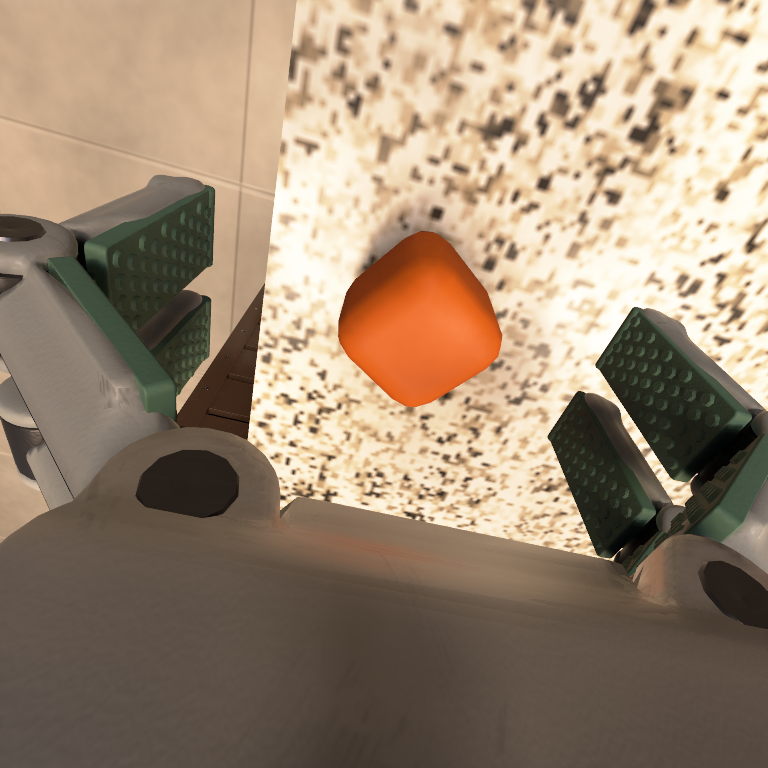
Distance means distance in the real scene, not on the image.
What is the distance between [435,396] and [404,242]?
0.07m

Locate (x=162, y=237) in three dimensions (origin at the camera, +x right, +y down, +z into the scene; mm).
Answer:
(-44, -29, 87)

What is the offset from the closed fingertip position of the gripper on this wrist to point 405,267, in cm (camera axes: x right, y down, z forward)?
(0.1, -2.7, 3.2)

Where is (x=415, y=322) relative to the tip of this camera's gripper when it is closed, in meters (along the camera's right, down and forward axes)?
(0.004, -0.007, 0.033)

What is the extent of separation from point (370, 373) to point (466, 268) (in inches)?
2.35

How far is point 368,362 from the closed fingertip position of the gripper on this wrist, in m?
0.05

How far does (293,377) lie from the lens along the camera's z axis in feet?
0.81

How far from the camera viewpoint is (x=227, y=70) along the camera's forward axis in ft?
3.04

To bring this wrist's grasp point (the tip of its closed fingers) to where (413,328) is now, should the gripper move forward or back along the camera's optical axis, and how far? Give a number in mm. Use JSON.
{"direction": "forward", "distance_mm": 34}

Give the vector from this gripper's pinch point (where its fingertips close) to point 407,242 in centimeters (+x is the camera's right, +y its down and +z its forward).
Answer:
(0.2, -4.2, 5.1)

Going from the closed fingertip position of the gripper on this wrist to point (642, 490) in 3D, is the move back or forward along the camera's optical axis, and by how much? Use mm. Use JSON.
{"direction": "back", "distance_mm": 22}

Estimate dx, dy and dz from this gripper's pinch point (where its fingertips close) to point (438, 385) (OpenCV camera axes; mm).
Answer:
(15, 16, 50)

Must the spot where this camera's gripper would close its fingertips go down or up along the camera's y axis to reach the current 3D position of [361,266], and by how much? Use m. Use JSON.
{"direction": "up", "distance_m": 0.040}

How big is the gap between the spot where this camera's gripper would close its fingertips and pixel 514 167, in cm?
10.1

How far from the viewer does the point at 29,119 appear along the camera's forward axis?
1.00 metres

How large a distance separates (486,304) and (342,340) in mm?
59

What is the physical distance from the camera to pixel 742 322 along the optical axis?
0.706 feet

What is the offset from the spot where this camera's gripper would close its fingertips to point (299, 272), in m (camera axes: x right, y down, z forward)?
(-0.048, -0.038, 0.083)

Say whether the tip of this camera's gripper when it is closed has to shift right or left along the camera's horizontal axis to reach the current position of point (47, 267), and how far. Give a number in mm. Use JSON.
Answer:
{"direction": "left", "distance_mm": 56}

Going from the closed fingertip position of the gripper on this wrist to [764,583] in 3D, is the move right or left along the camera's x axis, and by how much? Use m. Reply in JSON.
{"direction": "right", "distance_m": 0.035}
